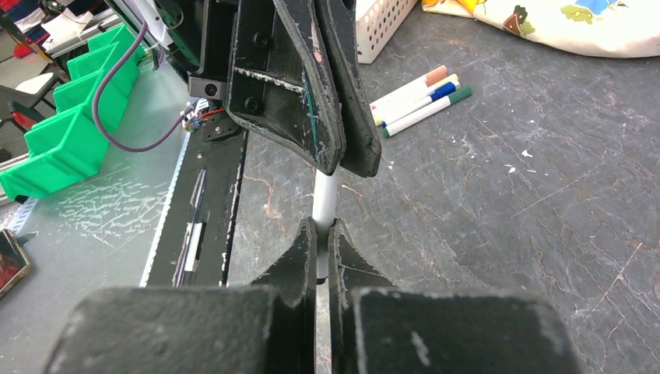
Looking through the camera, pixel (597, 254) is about two hundred seventy-five millimetres away.
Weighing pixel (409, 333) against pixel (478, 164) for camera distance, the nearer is pixel (409, 333).
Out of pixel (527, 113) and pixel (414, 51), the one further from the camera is pixel (414, 51).
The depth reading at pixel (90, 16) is one thousand two hundred twenty-nine millimetres.
